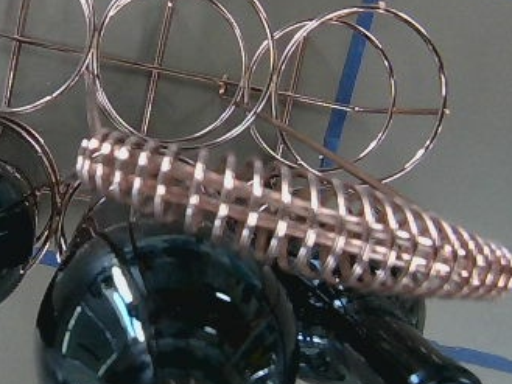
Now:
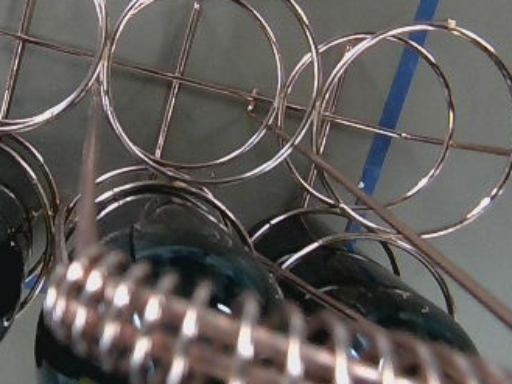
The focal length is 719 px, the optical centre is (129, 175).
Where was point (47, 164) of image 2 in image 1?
[47, 146]
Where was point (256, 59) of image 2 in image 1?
[224, 49]
